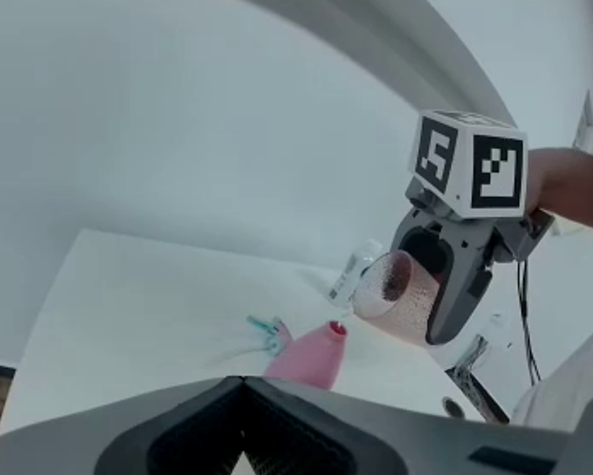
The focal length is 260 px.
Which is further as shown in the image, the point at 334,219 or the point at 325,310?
the point at 334,219

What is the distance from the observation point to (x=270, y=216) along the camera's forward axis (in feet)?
2.246

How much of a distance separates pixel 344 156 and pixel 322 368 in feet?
1.879

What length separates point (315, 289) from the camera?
0.662 metres

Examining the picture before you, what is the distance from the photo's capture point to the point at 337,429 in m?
0.067

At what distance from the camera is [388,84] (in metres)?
0.667

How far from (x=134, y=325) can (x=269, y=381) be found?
1.027 feet

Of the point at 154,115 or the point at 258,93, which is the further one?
the point at 258,93

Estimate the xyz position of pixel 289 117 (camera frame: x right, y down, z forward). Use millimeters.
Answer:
(-9, -286, 591)

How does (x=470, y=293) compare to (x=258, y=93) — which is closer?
(x=470, y=293)

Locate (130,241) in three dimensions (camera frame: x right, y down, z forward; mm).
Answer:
(-359, 6, 486)

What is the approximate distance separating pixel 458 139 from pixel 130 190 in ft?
1.904

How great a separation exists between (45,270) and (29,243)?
0.276 ft

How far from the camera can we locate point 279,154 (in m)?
0.620

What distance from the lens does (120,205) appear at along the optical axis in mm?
496

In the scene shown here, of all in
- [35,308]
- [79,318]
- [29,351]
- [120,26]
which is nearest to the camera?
[29,351]

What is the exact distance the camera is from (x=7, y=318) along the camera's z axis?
17.20 inches

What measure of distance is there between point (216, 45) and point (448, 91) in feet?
2.405

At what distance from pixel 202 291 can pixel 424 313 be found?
14.70 inches

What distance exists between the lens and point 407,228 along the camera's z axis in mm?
289

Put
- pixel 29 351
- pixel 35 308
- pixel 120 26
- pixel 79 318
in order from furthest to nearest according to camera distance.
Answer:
pixel 35 308, pixel 120 26, pixel 79 318, pixel 29 351

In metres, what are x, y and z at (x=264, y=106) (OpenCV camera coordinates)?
(-0.065, -0.299, 0.554)

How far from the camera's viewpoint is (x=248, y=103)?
535mm
